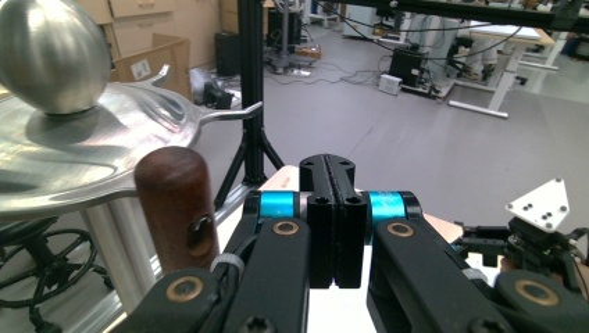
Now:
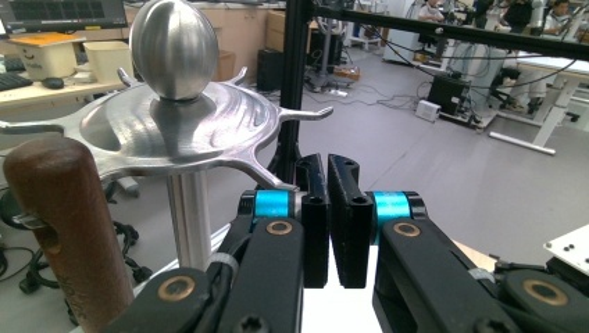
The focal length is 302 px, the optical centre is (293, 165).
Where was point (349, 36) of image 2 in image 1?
[307, 14]
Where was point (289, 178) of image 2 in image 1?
[258, 165]
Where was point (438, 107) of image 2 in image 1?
[399, 80]
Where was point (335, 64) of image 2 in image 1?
[295, 43]
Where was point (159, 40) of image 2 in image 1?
[18, 45]
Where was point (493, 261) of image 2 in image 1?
[460, 227]
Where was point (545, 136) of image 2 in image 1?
[498, 101]
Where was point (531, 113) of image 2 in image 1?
[485, 79]
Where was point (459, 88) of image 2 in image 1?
[417, 60]
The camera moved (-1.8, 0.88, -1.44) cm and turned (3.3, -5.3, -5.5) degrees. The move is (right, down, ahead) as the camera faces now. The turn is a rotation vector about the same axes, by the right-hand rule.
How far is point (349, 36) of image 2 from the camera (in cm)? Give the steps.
Match in image 1: (307, 14)
Lens distortion: small
Without the rotation = (307, 14) rotated by (-3.3, 5.3, 5.5) degrees = (348, 37)
Parallax in x = 348 - 349 = -1 px, too small to triangulate
Depth ≈ 495.5 cm
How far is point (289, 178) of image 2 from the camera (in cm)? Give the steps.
Match in image 1: (258, 165)
Lens distortion: small
Without the rotation = (258, 165) rotated by (-3.3, 5.3, 5.5) degrees = (285, 180)
Parallax in x = 285 - 289 = -4 px, too small to triangulate
Depth ≈ 163.7 cm
